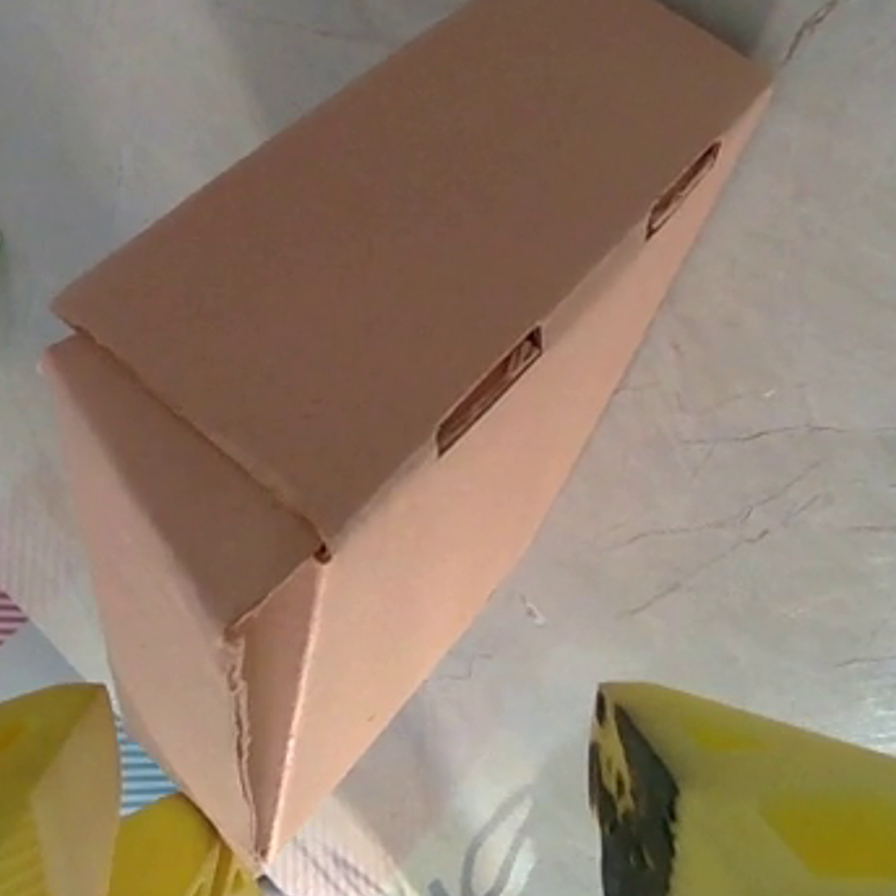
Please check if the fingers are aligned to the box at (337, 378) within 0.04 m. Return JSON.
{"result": true}

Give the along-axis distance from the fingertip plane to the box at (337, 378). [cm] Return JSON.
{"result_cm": 3}

